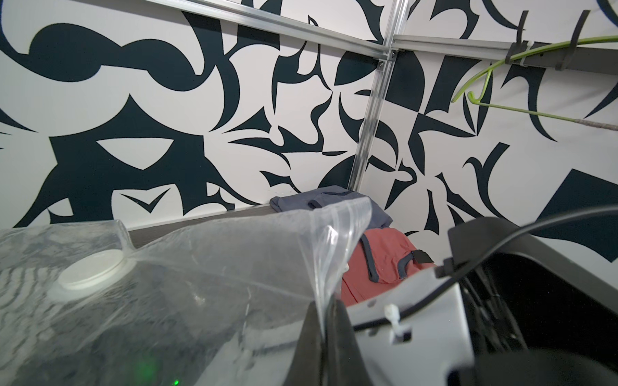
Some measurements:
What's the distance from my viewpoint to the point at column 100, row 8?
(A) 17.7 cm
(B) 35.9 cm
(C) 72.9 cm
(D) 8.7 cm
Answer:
(B) 35.9 cm
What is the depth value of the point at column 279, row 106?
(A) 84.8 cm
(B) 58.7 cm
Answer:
(B) 58.7 cm
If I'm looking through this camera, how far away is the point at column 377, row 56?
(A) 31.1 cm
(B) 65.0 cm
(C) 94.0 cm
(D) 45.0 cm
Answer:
(B) 65.0 cm
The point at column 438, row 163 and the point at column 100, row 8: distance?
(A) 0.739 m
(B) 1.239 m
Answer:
(A) 0.739 m
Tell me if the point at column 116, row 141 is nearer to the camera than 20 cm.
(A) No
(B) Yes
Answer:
(A) No
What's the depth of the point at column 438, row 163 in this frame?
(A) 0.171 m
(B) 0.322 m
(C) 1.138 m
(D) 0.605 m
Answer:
(D) 0.605 m
